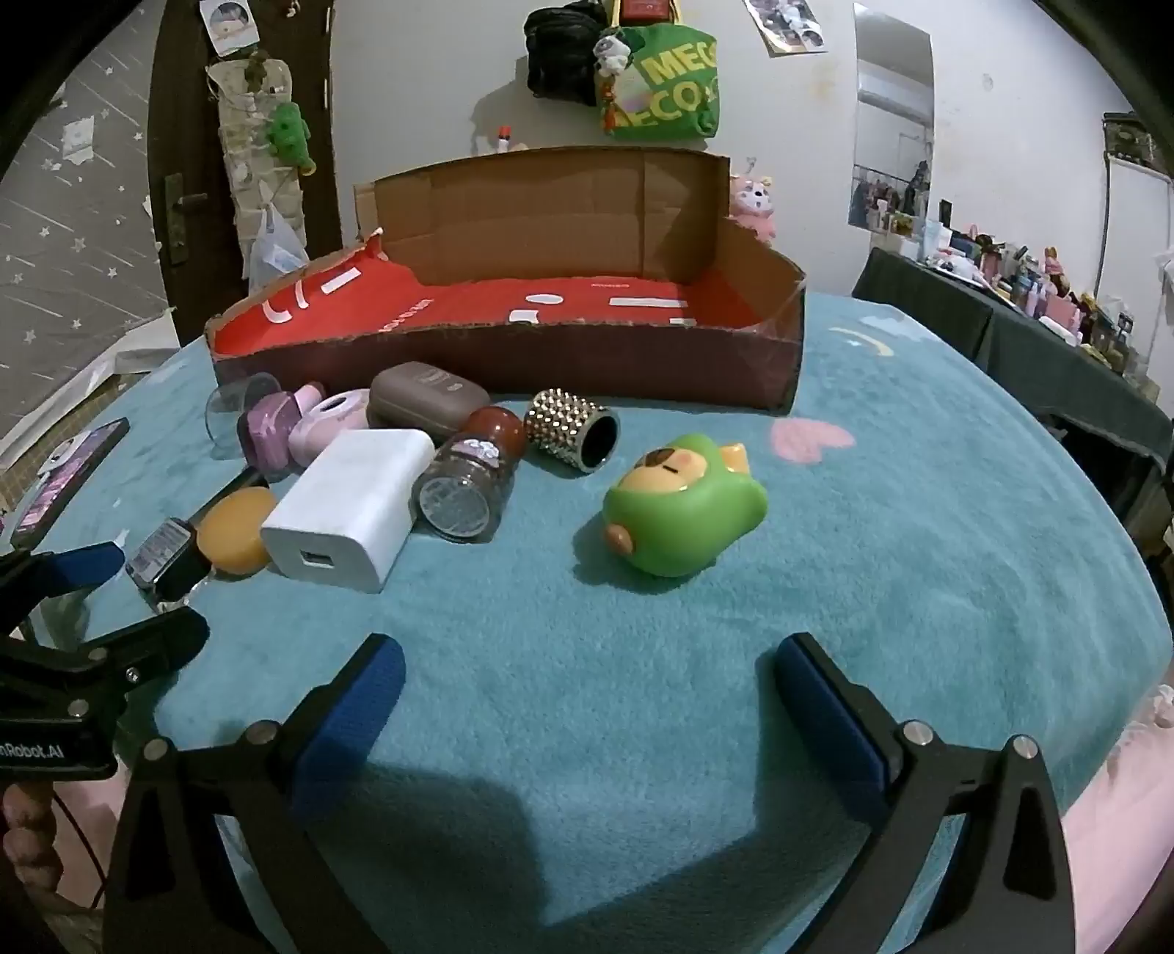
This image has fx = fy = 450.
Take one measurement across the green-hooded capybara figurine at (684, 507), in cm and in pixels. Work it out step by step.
Real size: about 3.5 cm
Edge pixels: (643, 456), (721, 552)
Apparent size = sqrt((721 - 643)^2 + (552 - 456)^2) = 124 px
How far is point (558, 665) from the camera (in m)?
0.11
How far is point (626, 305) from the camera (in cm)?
34.0
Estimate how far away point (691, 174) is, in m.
0.32
